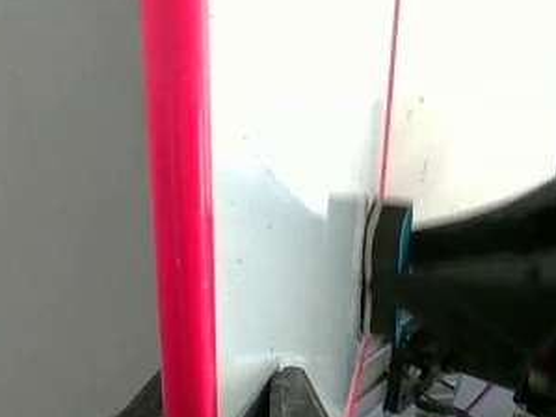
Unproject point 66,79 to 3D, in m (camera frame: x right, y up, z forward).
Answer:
(-0.070, 0.042, 0.244)

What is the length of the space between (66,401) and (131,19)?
0.142 meters

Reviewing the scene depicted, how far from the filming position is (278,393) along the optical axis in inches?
4.69

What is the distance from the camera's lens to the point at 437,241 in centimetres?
36.1

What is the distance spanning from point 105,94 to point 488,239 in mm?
193

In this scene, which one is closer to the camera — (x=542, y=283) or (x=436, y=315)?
(x=542, y=283)

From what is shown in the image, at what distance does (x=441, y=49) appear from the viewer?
46.7 centimetres

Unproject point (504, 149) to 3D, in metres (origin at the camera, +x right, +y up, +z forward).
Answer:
(0.184, 0.047, 0.606)

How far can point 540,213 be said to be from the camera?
337 mm

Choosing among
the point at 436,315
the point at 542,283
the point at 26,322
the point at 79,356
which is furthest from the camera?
the point at 436,315

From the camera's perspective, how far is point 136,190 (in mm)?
280

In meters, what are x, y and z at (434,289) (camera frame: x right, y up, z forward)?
(0.072, -0.038, 0.338)

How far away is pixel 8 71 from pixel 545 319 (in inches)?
9.33

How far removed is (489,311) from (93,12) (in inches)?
8.23

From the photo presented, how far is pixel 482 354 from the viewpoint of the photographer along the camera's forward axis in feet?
1.130

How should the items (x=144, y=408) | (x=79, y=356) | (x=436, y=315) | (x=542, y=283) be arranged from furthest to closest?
(x=436, y=315) > (x=542, y=283) > (x=79, y=356) > (x=144, y=408)

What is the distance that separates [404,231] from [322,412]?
0.796 feet

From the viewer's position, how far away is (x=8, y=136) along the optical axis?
0.755 feet

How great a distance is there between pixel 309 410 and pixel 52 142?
164 mm

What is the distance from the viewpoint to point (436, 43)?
0.458 m

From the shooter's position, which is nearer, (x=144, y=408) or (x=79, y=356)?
(x=144, y=408)

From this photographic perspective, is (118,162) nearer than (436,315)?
Yes

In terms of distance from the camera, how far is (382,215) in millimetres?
353
